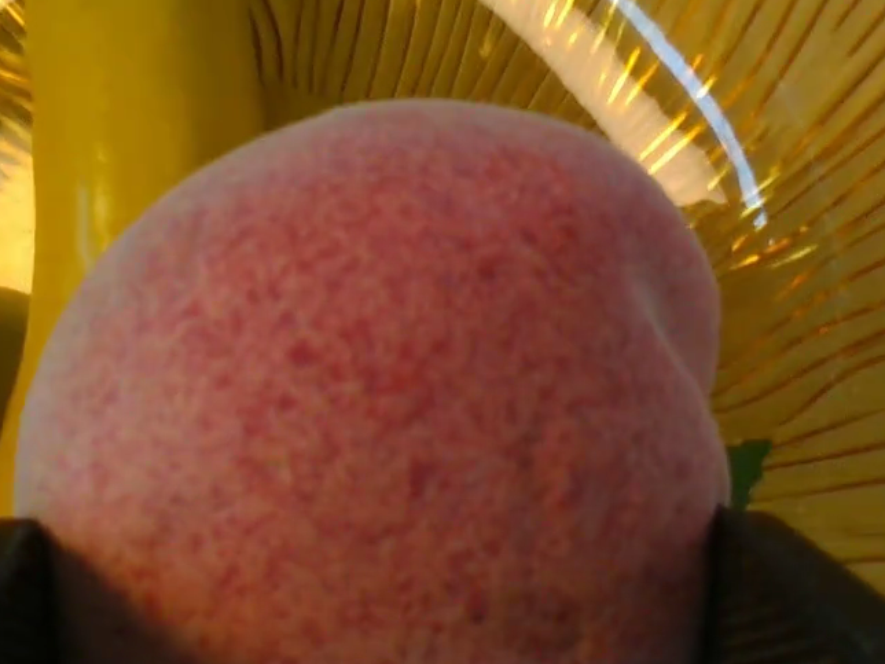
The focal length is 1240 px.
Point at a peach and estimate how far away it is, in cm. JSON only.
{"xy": [379, 428], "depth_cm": 9.8}
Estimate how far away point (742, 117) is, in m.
0.187
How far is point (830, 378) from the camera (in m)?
0.177
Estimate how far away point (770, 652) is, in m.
0.100
